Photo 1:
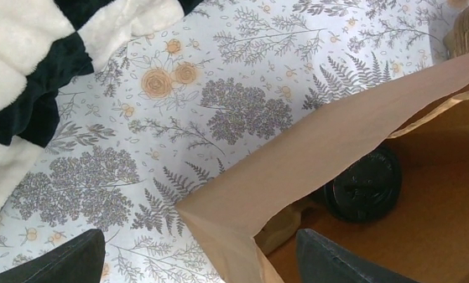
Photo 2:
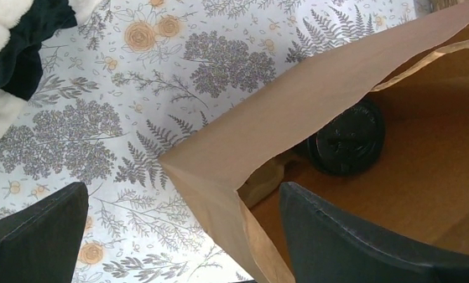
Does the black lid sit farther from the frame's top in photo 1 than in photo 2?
Yes.
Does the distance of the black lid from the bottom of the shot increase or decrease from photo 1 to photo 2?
Increase.
